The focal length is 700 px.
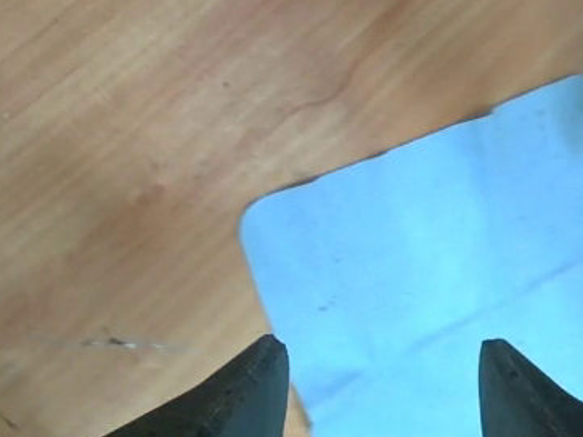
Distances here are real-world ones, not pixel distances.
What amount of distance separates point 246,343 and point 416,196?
71 millimetres

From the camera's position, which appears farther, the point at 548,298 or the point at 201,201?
the point at 548,298

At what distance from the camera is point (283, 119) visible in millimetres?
205

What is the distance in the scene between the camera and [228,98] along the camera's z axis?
199 mm

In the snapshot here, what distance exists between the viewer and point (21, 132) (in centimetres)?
18.5

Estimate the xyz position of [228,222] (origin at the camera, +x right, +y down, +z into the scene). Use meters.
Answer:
(-0.017, 0.001, 0.206)

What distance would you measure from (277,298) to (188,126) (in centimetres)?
5.7

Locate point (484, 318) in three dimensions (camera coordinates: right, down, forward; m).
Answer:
(0.069, 0.036, 0.240)

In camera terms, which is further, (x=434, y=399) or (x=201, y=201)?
(x=434, y=399)

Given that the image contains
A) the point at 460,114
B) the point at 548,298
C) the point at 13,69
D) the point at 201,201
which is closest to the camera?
the point at 13,69

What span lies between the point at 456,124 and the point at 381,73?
32 millimetres

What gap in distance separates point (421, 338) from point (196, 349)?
0.076 m

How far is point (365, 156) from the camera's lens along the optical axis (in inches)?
8.48

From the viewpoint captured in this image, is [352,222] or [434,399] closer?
[352,222]

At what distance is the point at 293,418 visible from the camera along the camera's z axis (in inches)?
8.77

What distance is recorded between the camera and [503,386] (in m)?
0.113

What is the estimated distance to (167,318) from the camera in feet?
0.671

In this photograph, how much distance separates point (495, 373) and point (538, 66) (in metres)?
0.143

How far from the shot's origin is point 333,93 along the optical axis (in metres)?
0.209

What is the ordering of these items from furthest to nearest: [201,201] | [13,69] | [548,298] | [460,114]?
1. [548,298]
2. [460,114]
3. [201,201]
4. [13,69]

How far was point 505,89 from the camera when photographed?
8.94 inches

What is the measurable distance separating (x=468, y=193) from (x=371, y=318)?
0.174ft

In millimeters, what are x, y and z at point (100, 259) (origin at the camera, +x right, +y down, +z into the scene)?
(-51, 11, 196)
